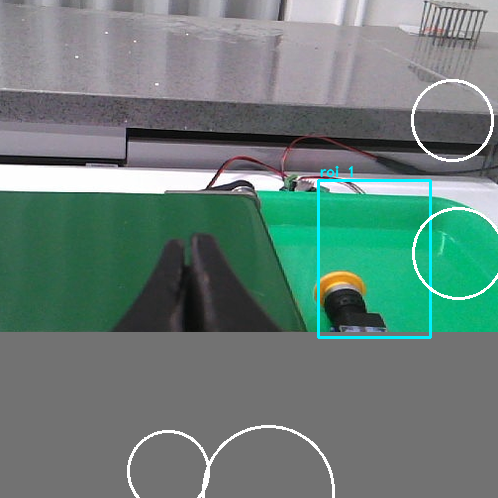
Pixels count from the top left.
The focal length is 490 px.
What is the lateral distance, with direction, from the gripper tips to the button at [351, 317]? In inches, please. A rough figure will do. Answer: 4 inches to the right
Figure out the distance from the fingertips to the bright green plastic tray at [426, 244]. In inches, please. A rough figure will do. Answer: 17 inches
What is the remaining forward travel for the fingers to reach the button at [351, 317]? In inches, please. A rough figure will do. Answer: 7 inches
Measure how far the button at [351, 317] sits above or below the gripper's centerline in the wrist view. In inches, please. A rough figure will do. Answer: 6 inches down
